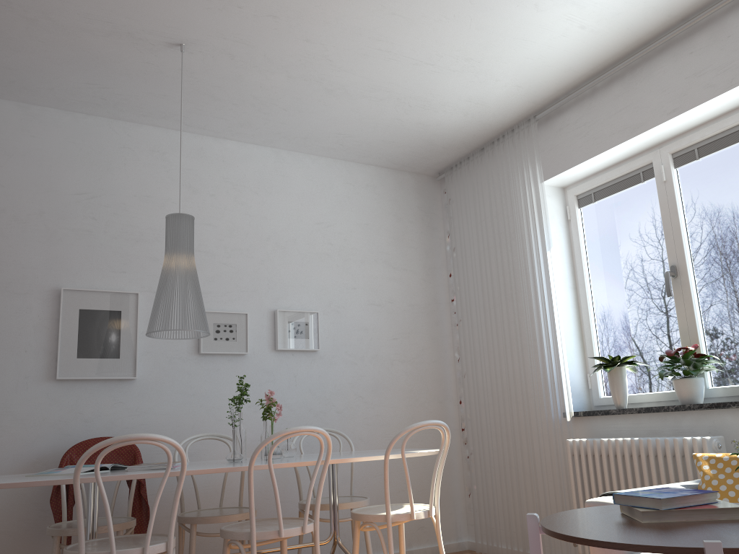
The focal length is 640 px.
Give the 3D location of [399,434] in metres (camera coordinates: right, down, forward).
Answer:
(0.13, 0.65, 2.84)

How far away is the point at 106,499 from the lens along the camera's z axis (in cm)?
227

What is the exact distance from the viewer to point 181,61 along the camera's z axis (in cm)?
350

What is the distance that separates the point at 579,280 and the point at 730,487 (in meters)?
2.02

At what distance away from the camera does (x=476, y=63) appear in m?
3.66

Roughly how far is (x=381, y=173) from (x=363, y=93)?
1.15 meters

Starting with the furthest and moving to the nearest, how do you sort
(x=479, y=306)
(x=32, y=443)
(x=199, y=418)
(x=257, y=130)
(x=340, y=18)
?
(x=479, y=306) > (x=257, y=130) > (x=199, y=418) > (x=32, y=443) > (x=340, y=18)

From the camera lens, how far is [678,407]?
3.27 m

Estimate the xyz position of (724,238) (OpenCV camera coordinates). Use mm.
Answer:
(1897, -266, 3415)

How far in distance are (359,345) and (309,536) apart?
132cm

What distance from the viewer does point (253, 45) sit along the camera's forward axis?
3391mm

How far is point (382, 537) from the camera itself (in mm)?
2846

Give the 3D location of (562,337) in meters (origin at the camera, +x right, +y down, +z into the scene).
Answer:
(1.19, 0.30, 3.95)

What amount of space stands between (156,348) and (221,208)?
1.04 m

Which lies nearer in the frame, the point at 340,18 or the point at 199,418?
the point at 340,18

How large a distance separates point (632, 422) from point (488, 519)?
1389mm

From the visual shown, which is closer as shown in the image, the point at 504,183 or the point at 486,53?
the point at 486,53

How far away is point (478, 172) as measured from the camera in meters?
4.74

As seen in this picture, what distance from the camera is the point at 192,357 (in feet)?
13.1

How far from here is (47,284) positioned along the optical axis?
12.1ft

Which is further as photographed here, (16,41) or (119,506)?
(119,506)

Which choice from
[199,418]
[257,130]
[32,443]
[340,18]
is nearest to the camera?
[340,18]

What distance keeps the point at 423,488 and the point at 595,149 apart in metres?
2.59
